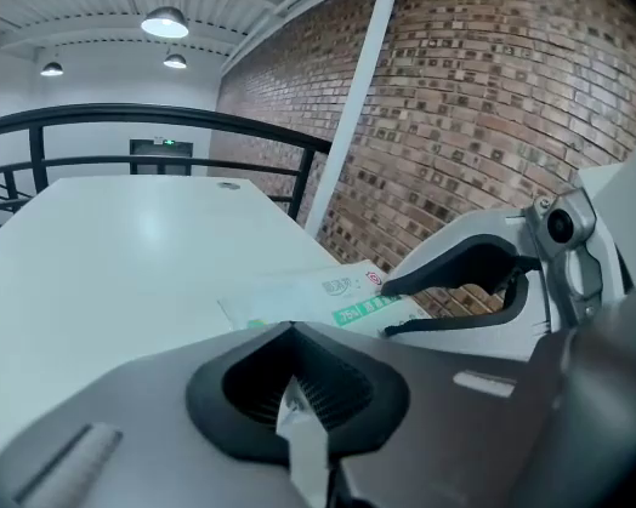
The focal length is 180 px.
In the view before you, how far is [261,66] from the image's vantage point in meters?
1.682

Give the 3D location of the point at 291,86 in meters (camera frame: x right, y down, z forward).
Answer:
(-0.197, -1.553, 1.290)

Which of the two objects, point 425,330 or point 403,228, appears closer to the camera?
point 425,330

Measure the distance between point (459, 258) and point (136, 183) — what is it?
61.2cm

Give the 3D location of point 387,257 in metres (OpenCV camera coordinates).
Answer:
(0.357, 0.022, 0.930)

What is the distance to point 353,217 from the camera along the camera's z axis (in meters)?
1.053

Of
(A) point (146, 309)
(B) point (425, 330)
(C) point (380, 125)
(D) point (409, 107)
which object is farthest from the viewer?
(C) point (380, 125)

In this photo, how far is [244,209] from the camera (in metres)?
0.367

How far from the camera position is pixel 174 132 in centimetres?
351.6

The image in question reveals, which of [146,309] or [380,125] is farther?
[380,125]

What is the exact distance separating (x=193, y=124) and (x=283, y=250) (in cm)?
76.1

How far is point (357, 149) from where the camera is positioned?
95.4 cm

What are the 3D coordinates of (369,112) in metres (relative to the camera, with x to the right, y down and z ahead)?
(0.311, -0.775, 0.841)

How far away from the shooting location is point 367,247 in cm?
101.5

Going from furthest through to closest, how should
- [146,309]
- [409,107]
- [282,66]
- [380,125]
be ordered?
[282,66] > [380,125] > [409,107] > [146,309]

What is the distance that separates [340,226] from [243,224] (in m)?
0.879

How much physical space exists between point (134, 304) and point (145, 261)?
70 millimetres

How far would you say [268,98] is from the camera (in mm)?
1610

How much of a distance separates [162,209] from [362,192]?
0.936m

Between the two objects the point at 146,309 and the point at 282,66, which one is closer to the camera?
the point at 146,309

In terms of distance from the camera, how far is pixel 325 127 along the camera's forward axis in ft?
3.599

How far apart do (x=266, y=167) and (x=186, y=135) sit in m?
5.300

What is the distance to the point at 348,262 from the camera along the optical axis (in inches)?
44.37
